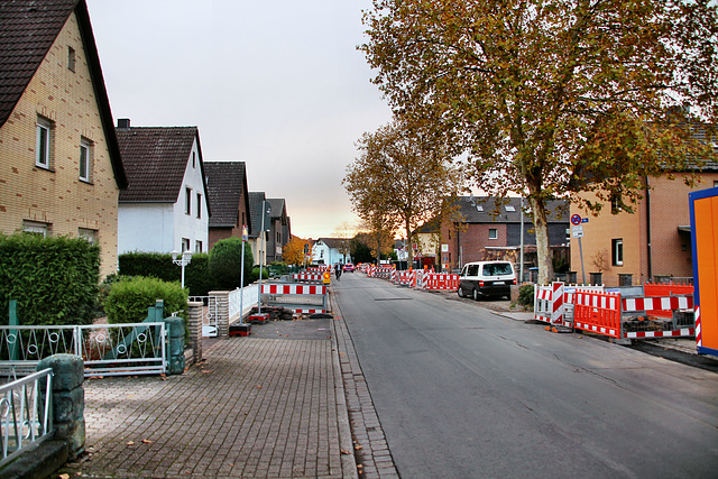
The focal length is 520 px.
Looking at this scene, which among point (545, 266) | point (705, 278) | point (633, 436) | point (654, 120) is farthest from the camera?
point (545, 266)

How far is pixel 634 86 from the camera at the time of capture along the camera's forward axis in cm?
1547

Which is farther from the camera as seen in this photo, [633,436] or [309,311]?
[309,311]

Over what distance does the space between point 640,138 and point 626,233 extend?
47.0 ft

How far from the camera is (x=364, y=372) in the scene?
8.33m

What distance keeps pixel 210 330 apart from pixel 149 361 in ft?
13.1

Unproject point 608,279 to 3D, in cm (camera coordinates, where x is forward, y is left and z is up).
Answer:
(2788, -1333, -216)

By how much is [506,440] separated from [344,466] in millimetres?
1648

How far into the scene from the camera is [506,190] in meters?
19.7

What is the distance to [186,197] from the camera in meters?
27.6

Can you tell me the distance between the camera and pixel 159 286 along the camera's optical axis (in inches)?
318

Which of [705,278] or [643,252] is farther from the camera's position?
[643,252]

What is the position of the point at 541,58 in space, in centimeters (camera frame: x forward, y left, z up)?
(1510, -528, 523)

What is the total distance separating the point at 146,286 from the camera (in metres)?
7.98

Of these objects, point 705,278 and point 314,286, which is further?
point 314,286

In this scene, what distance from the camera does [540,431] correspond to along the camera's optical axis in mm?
5223

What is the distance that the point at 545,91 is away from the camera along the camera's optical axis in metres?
15.6

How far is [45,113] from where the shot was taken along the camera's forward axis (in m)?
13.5

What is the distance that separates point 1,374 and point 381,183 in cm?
3539

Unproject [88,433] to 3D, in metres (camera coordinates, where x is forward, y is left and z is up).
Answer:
(4.97, 2.58, -1.85)

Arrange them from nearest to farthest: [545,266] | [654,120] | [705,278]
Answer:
[705,278]
[654,120]
[545,266]

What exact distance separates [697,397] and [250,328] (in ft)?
30.0

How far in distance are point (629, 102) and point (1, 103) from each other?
55.7 feet
